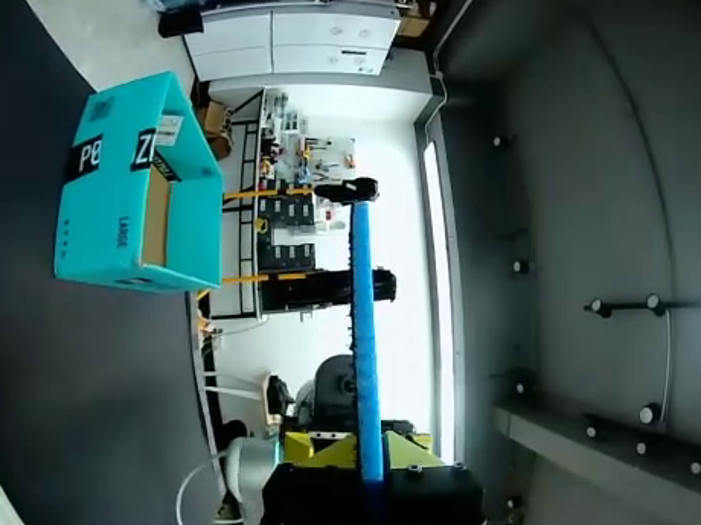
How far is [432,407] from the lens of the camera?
323.6 centimetres

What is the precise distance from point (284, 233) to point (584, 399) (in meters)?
3.062

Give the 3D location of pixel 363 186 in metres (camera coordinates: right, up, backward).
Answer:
(0.104, 0.663, -2.739)

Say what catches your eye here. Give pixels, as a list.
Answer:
- insole (364, 347)

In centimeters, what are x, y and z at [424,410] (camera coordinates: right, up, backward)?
(80.7, -162.0, -321.3)

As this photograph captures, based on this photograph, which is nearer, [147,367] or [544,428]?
[147,367]

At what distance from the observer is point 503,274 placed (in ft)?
10.401

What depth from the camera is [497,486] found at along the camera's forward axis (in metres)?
2.764

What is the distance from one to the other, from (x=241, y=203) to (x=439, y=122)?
2.391 m

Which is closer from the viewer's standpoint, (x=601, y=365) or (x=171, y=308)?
(x=171, y=308)

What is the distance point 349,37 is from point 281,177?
1.536 metres

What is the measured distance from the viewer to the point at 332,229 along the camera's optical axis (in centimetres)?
333.1

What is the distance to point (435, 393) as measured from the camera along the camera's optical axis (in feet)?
10.682

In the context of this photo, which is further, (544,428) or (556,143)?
(556,143)

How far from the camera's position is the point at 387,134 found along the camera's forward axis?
3705 mm

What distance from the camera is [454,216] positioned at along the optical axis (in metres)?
3.248

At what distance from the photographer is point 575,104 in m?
2.022

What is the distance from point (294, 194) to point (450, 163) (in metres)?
1.724
